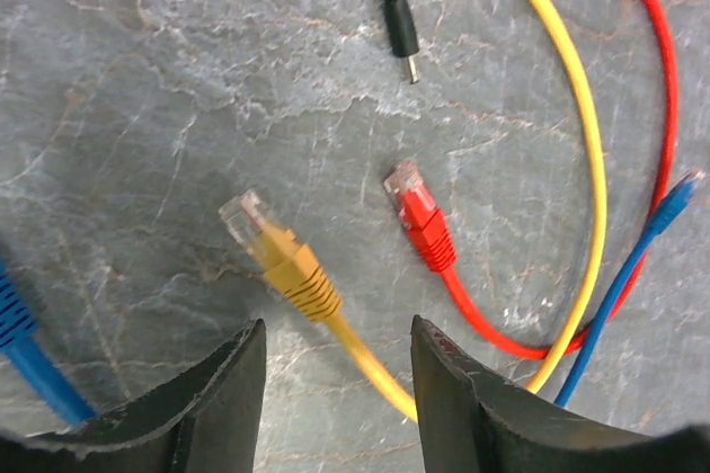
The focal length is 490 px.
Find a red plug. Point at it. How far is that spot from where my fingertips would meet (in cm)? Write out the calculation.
Where the fingertips would meet: at (338, 332), depth ≈ 14.9 cm
Red plug: at (418, 211), depth ≈ 17.0 cm
Forward = object depth - fingertip depth = 17.0 - 14.9 = 2.1 cm
Right of the fingertips ≈ 2.8 cm
Down from the fingertips ≈ -4.0 cm
Distance = √(forward² + right² + down²) = √(2.1² + 2.8² + (-4.0)²) = 5.3 cm
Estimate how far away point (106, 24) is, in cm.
11.3
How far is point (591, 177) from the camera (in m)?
0.251
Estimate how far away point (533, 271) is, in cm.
23.6
